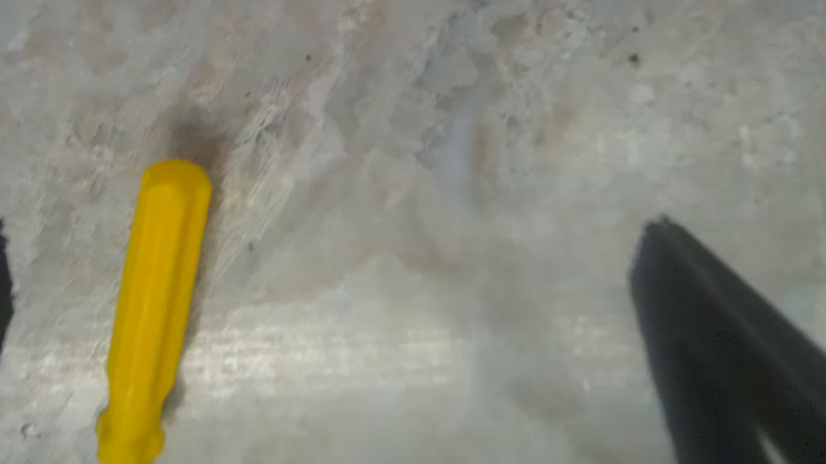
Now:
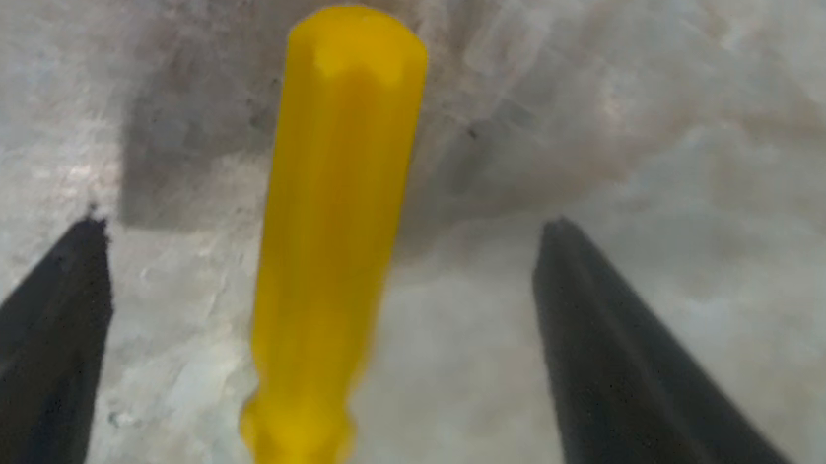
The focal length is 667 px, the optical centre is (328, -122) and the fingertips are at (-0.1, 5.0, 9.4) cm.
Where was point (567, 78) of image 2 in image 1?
[302, 217]
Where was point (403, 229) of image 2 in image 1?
[205, 306]
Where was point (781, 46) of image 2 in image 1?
[418, 210]
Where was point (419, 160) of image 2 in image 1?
[218, 261]
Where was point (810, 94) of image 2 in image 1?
[436, 241]
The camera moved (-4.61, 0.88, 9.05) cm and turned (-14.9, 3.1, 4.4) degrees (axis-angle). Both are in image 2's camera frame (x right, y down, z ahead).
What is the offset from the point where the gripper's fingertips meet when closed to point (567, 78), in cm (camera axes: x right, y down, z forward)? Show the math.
Match in image 1: (302, 217)
Lens distortion: small
With the camera's turn undone = (302, 217) rotated by (14.9, -3.1, -4.4) degrees = (287, 23)
Disparity in x = 287 - 567 = -280 px
Pixels from centre = 287 - 328 = -41 px
Depth = (focal length * move right - pixels from centre * move ahead) / disparity = (667 * (-4.61) - (-41) * 9.05) / (-280) = (-3074.87 - (-371.05)) / (-280) = -2703.82 / (-280) = 9.7 cm
Right of the camera: about 3.5 cm
Down from the camera: about 2.7 cm
From the fingertips = (right, down, depth) - fingertips = (3.5, 2.7, 9.7) - (-0.1, 5.0, 9.4) = (3.6, -2.3, 0.3) cm
Would the fingertips close on that exact spot? no
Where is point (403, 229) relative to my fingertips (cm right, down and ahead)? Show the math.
Match in image 1: (205, 306)
Lens distortion: small
With the camera's turn undone = (205, 306) rotated by (14.9, -3.1, -4.4) degrees = (208, 103)
Disparity in x = 208 - 403 = -195 px
Pixels from centre = 208 - 328 = -120 px
Depth = (focal length * move right - pixels from centre * move ahead) / disparity = (667 * (-4.61) - (-120) * 9.05) / (-195) = (-3074.87 - (-1086)) / (-195) = -1988.87 / (-195) = 10.2 cm
Right of the camera: about 1.2 cm
Down from the camera: about 5.0 cm
From the fingertips = (right, down, depth) - fingertips = (1.2, 5.0, 10.2) - (-0.1, 5.0, 9.4) = (1.3, 0.0, 0.8) cm
Would the fingertips close on that exact spot? maybe
